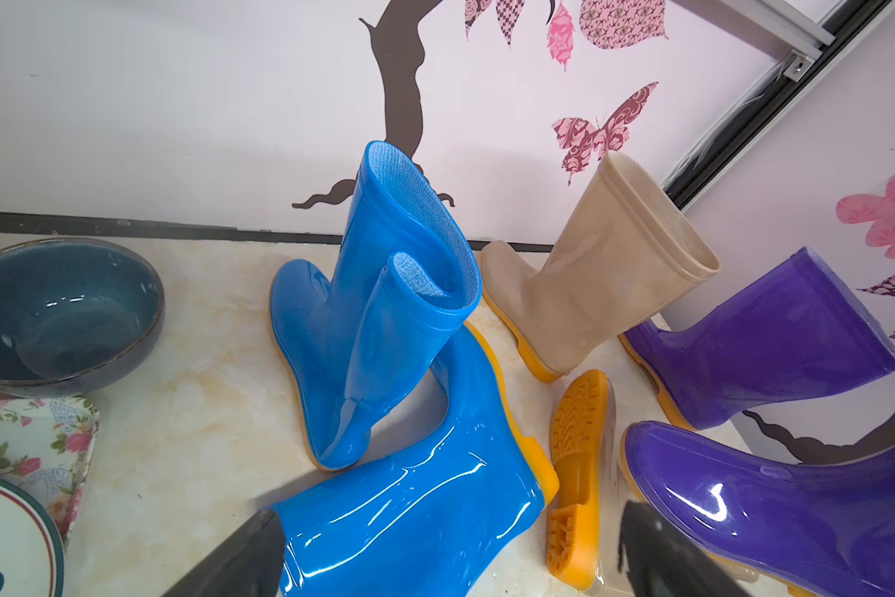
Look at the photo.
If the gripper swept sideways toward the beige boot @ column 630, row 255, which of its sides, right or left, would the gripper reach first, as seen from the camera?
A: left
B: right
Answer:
A
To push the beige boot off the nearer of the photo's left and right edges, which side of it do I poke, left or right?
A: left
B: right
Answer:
A
